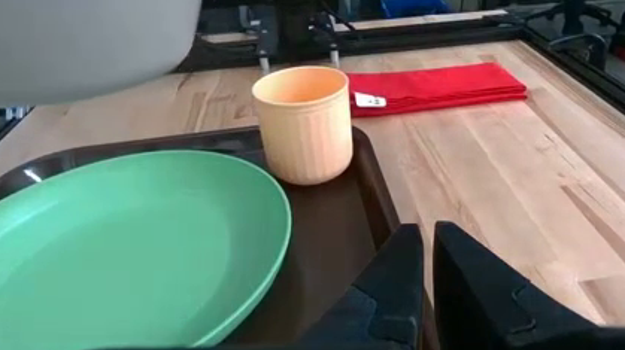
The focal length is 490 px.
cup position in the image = (306, 122)
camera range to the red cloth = 0.636 m.
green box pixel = Not visible.
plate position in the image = (87, 268)
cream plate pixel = Cream plate not found.
